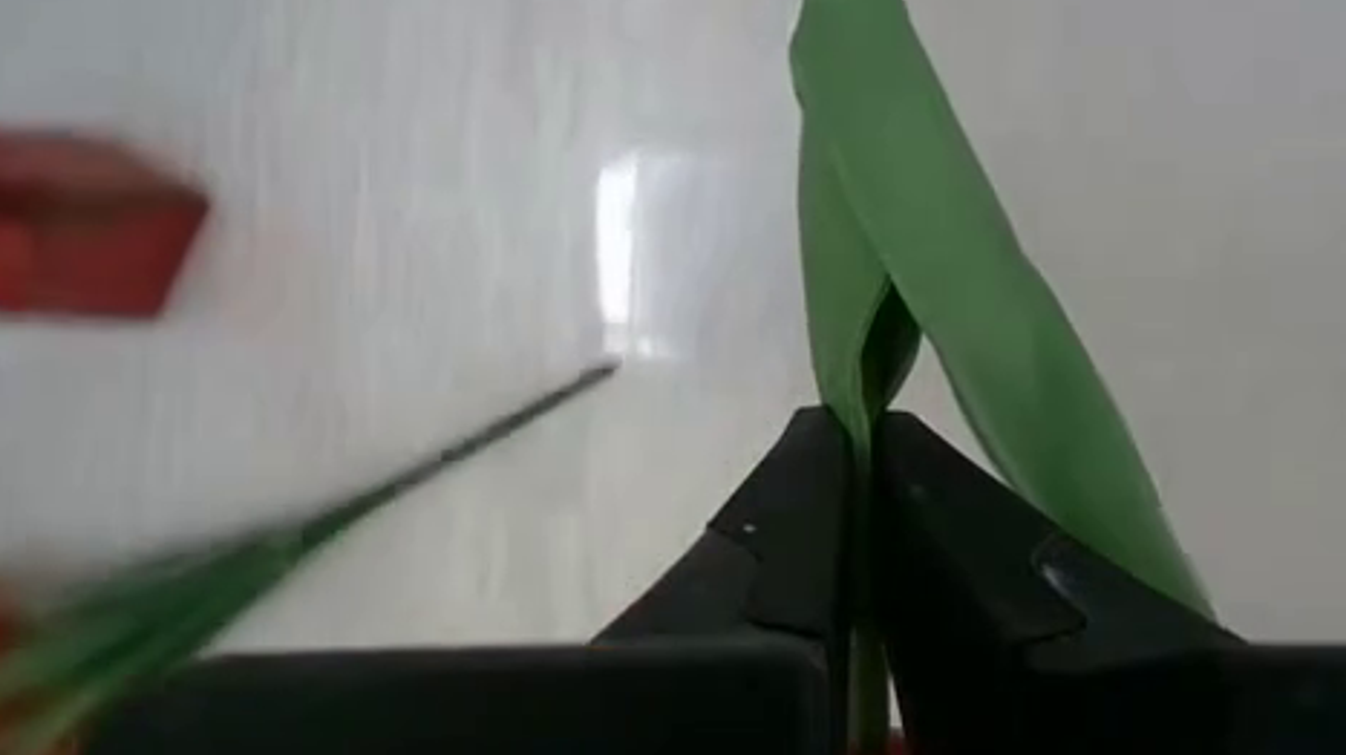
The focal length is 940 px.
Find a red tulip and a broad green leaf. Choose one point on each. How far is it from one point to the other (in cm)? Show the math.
Red tulip: at (24, 220), depth ~ 26.9 cm
Broad green leaf: at (909, 231), depth ~ 10.6 cm
Gap in the image plane ~ 23.4 cm
Depth gap = 26.9 - 10.6 = 16.3 cm
Total distance = sqrt(gap in the image plane**2 + depth gap**2) = sqrt(23.4**2 + 16.3**2) = 28.5 cm
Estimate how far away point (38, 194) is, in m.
0.27
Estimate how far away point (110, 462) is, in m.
0.33
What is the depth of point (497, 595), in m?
0.32
